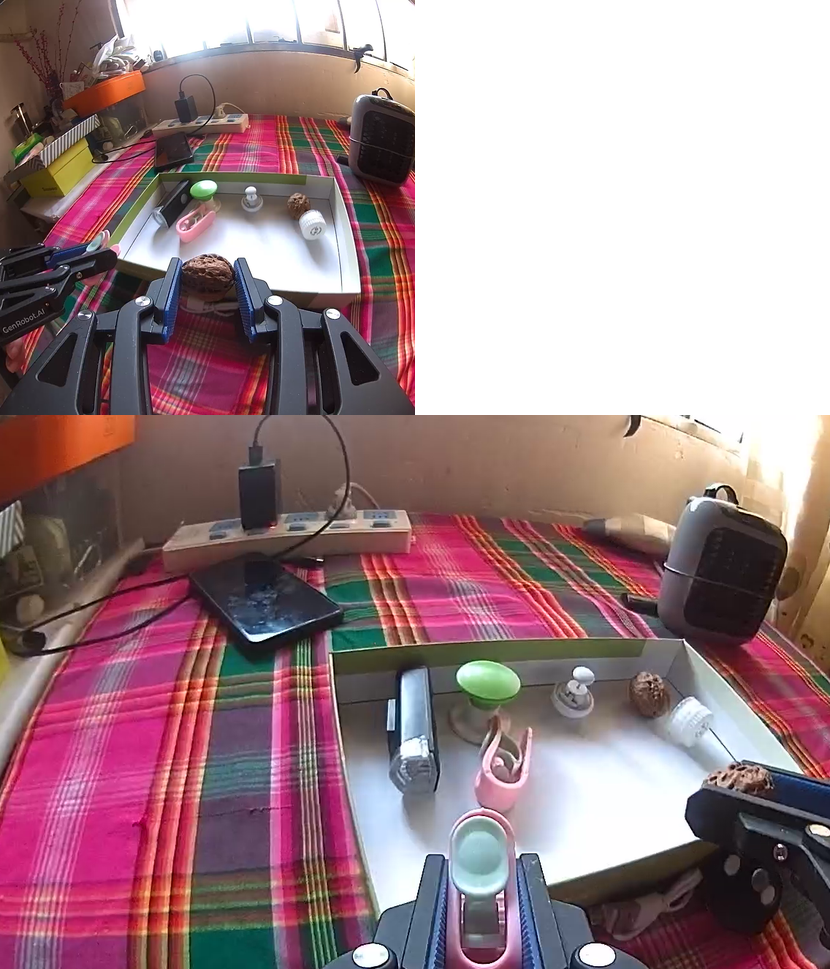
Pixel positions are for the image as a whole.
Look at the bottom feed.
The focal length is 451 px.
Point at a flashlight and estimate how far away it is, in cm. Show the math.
Pixel: (413, 732)
Edges: (387, 734), (435, 730)
Apparent size = sqrt((435 - 387)**2 + (734 - 730)**2) = 48 px
Physical size ~ 2.3 cm
Distance = focal length * physical size / apparent size = 451 * 2.3 / 48 = 21.6 cm
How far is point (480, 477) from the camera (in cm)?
52.7
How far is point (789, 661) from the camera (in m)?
0.411
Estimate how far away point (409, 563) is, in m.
0.390
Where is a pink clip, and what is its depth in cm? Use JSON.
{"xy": [482, 916], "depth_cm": 10.6}
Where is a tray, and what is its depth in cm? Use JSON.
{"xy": [634, 656], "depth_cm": 28.9}
